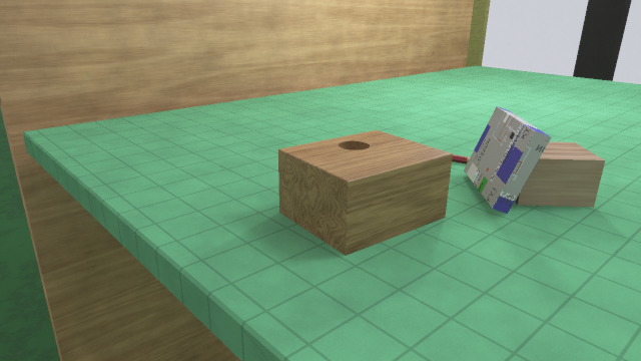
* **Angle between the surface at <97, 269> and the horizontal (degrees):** 90
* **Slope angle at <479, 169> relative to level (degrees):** 70
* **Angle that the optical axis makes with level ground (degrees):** 21
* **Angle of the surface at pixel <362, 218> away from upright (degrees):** 0
